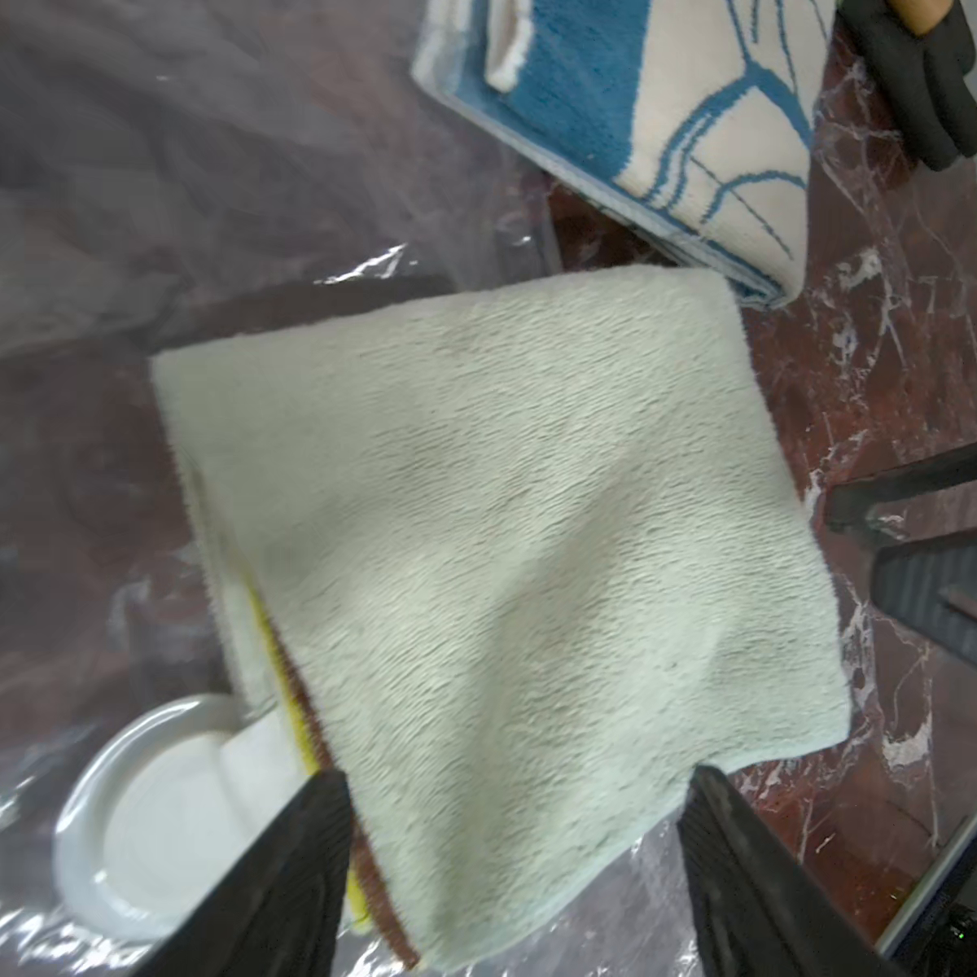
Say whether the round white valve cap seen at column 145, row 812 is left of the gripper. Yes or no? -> Yes
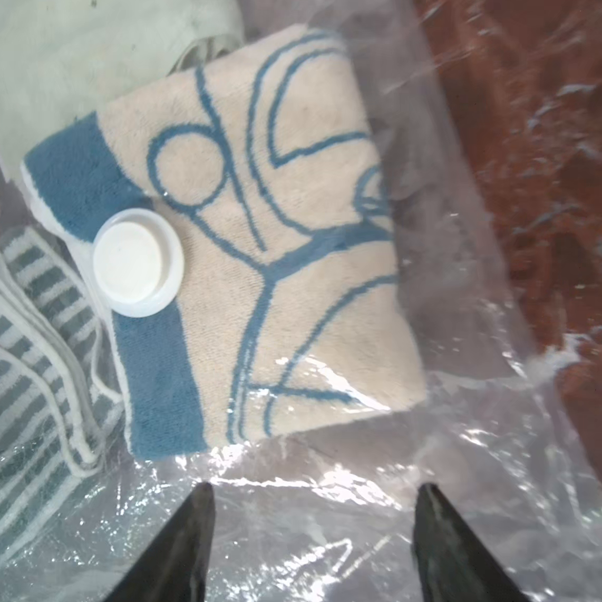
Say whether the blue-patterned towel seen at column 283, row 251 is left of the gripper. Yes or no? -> Yes
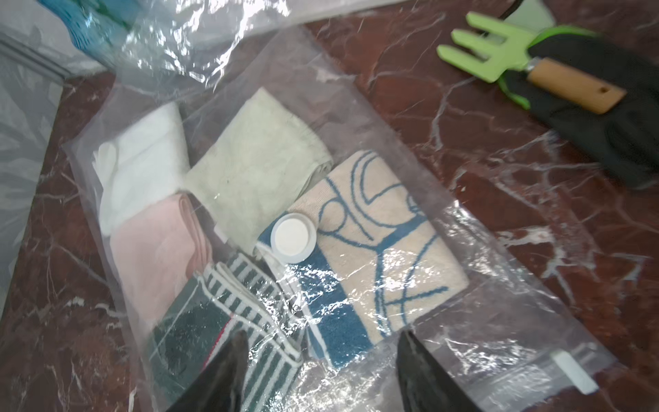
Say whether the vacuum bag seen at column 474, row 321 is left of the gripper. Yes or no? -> No
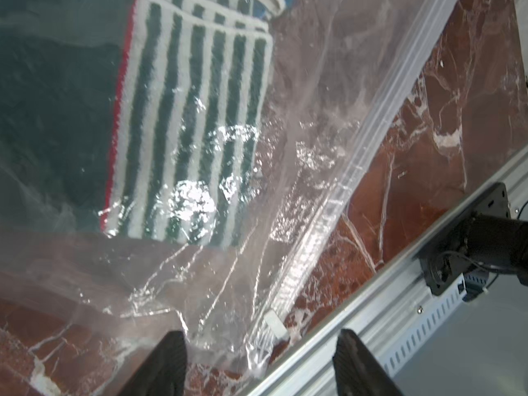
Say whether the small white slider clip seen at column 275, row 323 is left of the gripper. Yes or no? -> No
